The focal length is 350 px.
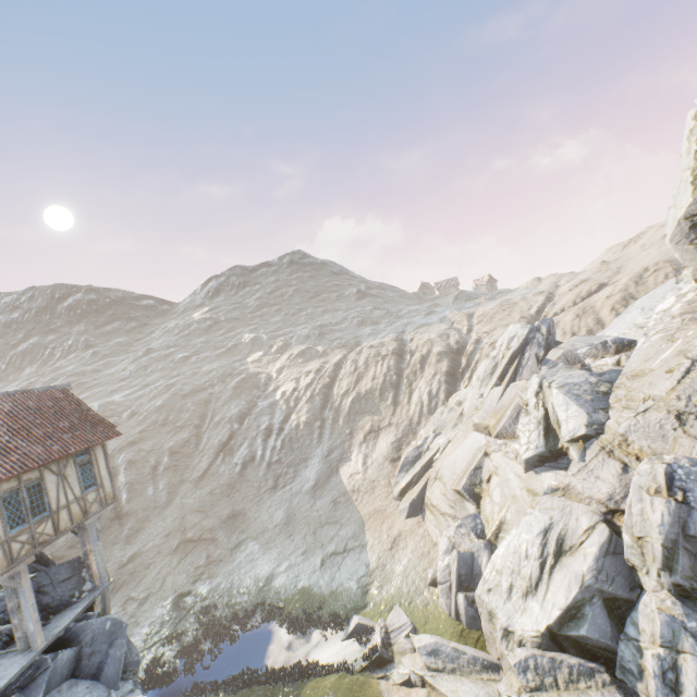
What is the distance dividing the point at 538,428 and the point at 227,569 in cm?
2309

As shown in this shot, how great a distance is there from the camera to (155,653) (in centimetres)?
1980

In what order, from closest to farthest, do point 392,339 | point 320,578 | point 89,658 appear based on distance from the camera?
point 89,658 < point 320,578 < point 392,339

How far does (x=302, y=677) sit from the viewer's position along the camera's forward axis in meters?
15.3

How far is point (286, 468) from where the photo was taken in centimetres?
3450

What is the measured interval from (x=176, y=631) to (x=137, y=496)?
16.8 metres

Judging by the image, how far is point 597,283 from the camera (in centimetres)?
3994

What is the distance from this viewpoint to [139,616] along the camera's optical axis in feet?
74.2

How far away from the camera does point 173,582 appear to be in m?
24.8

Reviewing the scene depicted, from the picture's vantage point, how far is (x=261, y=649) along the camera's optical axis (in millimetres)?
18266

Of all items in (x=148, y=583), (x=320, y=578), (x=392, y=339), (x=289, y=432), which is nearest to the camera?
(x=320, y=578)

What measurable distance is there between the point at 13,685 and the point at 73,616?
6.82 feet

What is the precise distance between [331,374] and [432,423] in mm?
19619

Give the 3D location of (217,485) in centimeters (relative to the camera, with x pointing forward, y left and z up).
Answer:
(3434, 1293, -1347)

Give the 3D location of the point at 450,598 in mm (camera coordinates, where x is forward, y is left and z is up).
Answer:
(17219, -5031, -12349)

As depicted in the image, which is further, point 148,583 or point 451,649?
point 148,583

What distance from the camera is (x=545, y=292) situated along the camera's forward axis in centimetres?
4944

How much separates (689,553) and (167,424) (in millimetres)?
49273

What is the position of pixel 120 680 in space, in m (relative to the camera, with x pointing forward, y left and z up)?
(13.41, 8.78, -12.76)

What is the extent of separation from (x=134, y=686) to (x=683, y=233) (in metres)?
30.0

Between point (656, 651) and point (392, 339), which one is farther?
point (392, 339)

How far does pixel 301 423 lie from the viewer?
1560 inches
